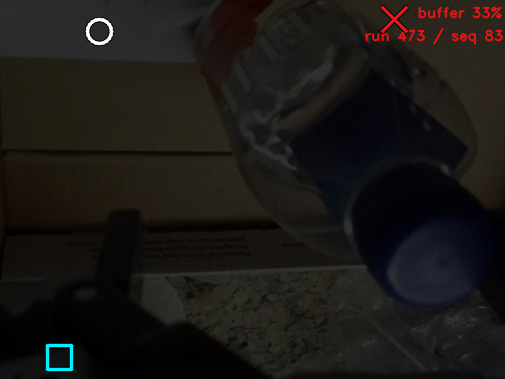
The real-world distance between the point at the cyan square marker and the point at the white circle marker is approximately 7.9 in.
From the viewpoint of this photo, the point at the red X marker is 13.6 in away.
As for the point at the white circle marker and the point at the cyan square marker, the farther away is the point at the white circle marker.
